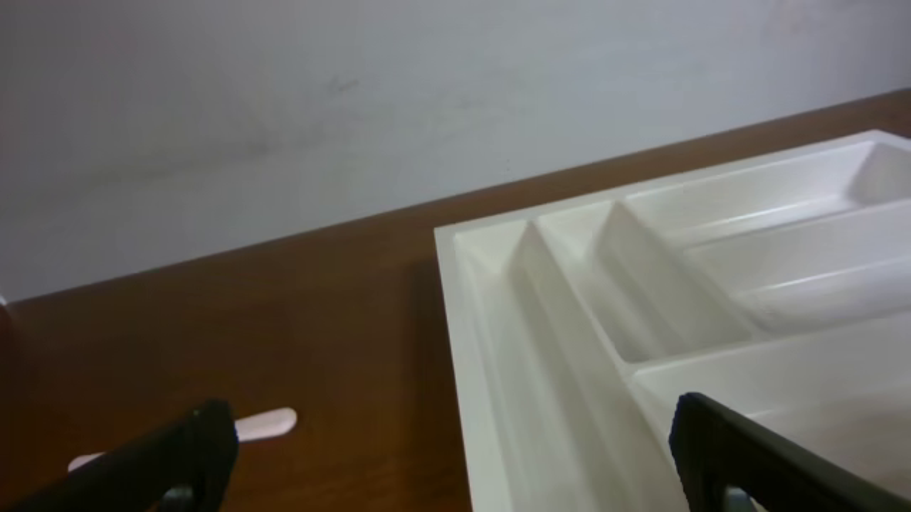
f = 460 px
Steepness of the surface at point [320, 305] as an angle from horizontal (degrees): 0
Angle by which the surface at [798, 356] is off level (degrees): 81
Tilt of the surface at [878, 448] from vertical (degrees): 87
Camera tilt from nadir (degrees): 60
